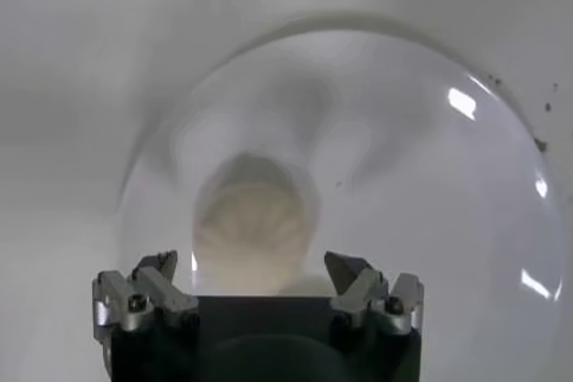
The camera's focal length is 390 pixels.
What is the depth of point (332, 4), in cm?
28.8
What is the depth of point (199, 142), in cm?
27.6
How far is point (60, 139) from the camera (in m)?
0.283
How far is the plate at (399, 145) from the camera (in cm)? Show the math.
Real span ≈ 32.0 cm
Edge pixels: (169, 118), (563, 266)
Apparent span = sqrt((563 - 169)^2 + (266 - 118)^2) = 421 px
Distance from the camera = focal length * real span / apparent span = 390 * 32.0 / 421 = 29.6 cm
